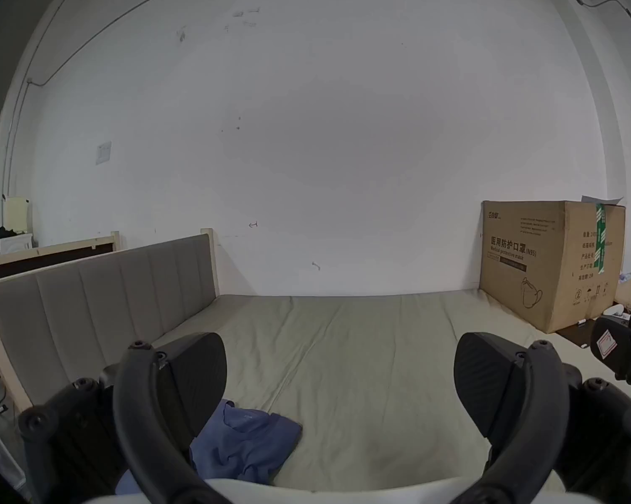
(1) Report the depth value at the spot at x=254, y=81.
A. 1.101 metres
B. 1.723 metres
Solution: A. 1.101 metres
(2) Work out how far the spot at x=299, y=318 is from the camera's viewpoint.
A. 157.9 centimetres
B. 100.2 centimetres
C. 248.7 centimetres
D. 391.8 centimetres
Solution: B. 100.2 centimetres
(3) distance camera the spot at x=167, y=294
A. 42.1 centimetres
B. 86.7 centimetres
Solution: B. 86.7 centimetres
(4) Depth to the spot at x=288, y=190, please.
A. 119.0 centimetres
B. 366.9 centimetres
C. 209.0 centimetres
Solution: A. 119.0 centimetres
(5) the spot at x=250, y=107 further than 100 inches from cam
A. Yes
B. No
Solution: B. No
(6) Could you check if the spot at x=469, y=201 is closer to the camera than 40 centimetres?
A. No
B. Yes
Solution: A. No
